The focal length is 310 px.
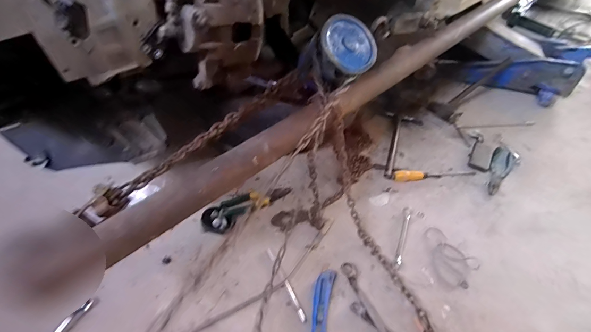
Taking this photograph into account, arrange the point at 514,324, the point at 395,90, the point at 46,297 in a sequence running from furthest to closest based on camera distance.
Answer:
the point at 395,90
the point at 514,324
the point at 46,297

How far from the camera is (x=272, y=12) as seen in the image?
2.670 ft

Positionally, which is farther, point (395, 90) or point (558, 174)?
point (395, 90)

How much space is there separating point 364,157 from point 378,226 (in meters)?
0.25

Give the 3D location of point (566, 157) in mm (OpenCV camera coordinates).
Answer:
(882, -28, 980)

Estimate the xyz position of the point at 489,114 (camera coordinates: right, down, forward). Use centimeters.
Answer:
(76.6, -20.4, 119.1)

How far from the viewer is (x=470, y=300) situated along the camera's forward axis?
0.69 metres

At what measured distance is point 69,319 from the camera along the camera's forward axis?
0.65 m

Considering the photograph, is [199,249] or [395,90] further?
[395,90]

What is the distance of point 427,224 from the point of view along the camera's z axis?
0.82m

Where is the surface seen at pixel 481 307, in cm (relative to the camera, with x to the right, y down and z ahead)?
(41.6, 31.6, 67.7)

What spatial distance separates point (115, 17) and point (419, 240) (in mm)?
832

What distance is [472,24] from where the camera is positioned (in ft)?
3.17

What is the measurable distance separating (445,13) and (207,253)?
0.99 m

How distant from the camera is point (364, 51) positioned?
678 mm

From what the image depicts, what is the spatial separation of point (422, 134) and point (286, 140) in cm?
65.1

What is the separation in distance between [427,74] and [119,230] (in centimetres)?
121.5

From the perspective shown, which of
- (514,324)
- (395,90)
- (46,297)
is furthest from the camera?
(395,90)

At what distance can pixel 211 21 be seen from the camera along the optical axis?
408mm

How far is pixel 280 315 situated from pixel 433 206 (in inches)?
20.05

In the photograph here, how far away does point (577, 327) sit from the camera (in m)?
0.67

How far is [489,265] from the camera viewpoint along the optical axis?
73.3 cm

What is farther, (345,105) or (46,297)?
(345,105)
